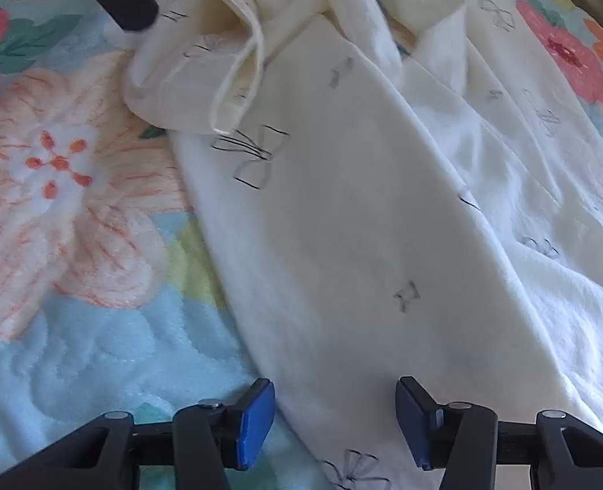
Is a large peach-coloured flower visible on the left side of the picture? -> Yes, it is.
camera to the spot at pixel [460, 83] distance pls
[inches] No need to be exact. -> 9 inches
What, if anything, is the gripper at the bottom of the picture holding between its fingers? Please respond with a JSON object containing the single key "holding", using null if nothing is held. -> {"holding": null}
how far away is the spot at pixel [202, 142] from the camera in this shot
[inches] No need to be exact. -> 7 inches
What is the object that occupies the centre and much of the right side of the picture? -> A white cloth with dark line drawings
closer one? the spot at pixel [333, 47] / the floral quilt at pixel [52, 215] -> the floral quilt at pixel [52, 215]
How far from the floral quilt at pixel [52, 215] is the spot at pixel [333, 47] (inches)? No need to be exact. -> 6 inches
